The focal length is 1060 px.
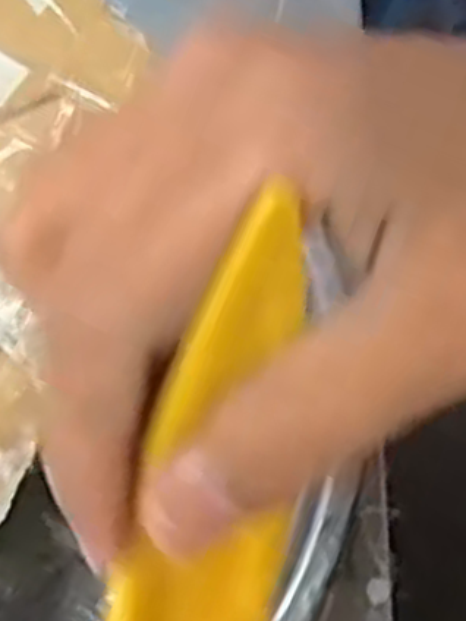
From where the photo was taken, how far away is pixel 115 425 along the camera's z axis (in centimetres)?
16.8

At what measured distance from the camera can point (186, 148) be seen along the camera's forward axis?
164 mm

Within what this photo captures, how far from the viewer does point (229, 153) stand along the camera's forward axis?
0.508 feet

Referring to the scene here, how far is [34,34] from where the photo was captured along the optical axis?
29.9 centimetres

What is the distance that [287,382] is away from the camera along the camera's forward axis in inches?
6.70

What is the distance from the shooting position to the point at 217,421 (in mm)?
172

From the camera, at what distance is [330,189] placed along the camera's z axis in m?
0.158

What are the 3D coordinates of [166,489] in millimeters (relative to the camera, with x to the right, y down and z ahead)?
(-10, 28, 172)

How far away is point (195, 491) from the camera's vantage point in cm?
17.3

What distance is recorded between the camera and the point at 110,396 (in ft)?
0.541

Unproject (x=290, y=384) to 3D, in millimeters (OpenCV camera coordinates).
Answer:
(9, 11, 170)
